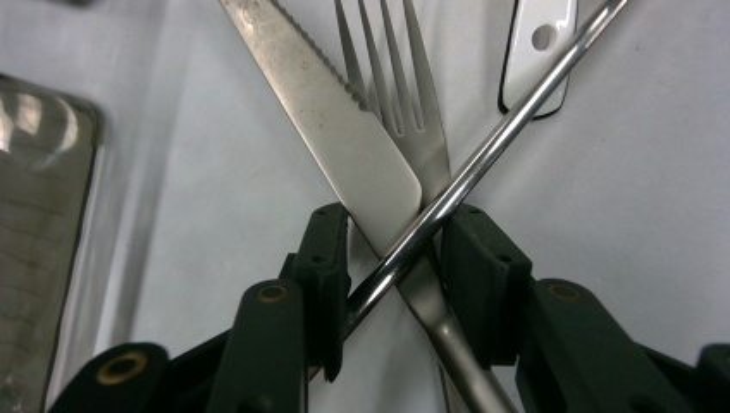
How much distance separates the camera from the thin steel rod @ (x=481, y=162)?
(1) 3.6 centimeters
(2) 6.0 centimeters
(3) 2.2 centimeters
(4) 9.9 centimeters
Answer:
4
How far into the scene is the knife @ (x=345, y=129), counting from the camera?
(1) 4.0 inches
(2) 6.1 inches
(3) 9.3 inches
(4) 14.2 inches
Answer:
1
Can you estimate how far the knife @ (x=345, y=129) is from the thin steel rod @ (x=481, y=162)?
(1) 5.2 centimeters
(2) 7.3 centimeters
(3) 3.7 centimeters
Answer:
3
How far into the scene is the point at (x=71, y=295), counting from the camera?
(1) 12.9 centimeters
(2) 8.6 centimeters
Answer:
1
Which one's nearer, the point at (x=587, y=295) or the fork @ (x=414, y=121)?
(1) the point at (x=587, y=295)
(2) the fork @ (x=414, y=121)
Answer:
1
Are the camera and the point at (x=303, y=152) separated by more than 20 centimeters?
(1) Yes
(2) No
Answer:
2
